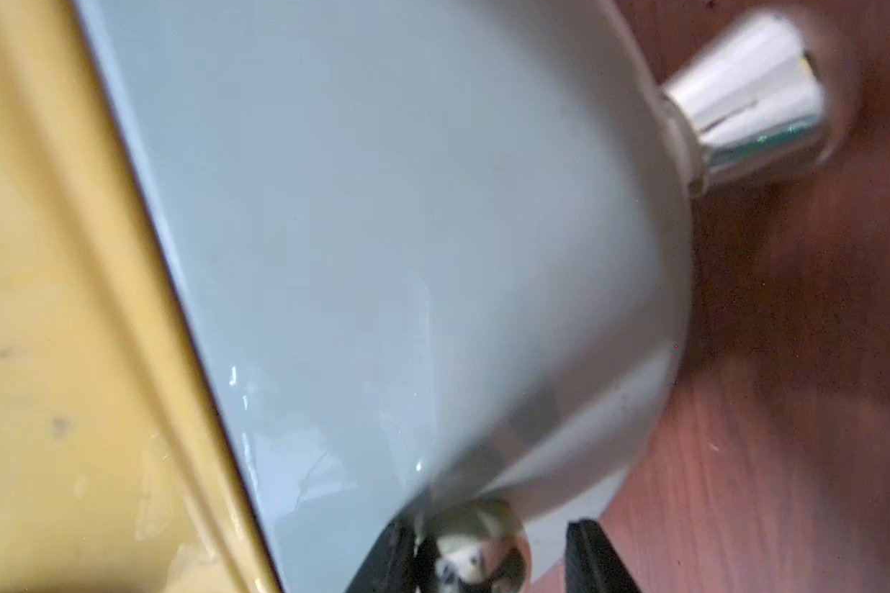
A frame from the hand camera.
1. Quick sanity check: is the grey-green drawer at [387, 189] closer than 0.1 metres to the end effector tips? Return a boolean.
true
